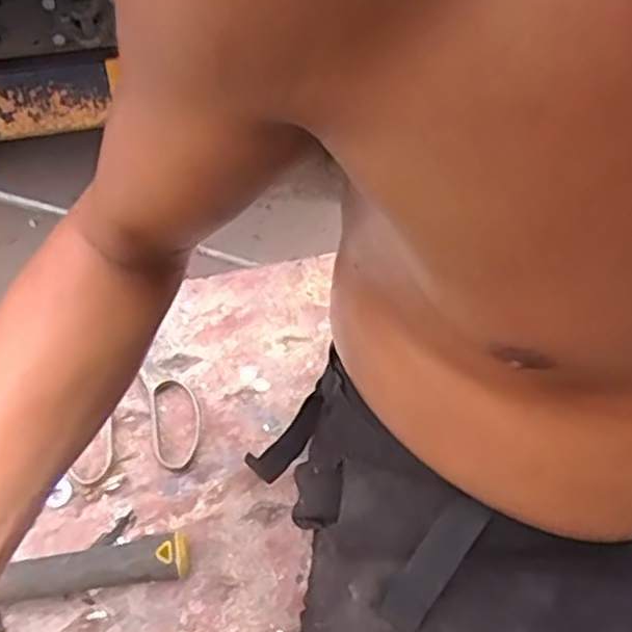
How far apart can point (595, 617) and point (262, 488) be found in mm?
267

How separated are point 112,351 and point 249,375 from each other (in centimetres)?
28.3

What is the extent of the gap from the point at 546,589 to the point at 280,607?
20.2 centimetres

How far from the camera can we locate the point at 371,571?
0.457m

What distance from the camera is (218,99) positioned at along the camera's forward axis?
237mm

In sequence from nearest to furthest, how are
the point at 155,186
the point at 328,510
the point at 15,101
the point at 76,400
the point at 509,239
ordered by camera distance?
the point at 509,239 < the point at 155,186 < the point at 76,400 < the point at 328,510 < the point at 15,101

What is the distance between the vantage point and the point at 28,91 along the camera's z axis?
198.4cm

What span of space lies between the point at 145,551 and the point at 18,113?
1791mm

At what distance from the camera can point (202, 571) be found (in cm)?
56.2

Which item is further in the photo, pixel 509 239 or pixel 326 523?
pixel 326 523

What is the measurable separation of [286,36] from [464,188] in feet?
0.225

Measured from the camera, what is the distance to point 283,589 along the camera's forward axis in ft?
1.820

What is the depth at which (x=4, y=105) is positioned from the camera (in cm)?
200.2

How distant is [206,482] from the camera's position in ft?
1.979

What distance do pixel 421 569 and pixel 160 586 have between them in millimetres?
227

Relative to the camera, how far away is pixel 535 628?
1.437ft

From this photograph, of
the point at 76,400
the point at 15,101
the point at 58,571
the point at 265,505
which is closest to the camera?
the point at 76,400

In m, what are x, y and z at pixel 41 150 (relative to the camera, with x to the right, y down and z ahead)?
(-1.005, -0.606, 2.658)

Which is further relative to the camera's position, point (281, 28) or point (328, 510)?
point (328, 510)

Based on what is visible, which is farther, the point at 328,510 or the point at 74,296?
the point at 328,510

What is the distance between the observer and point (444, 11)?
0.615ft

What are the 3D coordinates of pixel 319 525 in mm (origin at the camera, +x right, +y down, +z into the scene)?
(2, 144, 500)

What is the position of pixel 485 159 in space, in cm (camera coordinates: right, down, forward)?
(4.9, -4.5, 21.1)
